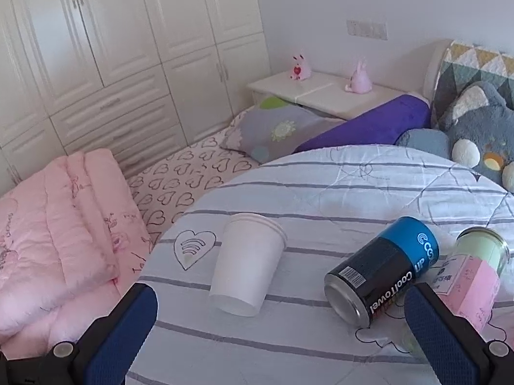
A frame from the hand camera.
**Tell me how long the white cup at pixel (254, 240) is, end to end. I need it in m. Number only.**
0.108

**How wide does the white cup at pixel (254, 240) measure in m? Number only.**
0.061

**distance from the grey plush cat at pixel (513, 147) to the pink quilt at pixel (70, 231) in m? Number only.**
1.340

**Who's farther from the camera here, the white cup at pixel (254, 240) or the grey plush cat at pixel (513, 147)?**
grey plush cat

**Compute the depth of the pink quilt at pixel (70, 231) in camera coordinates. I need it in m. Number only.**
0.759

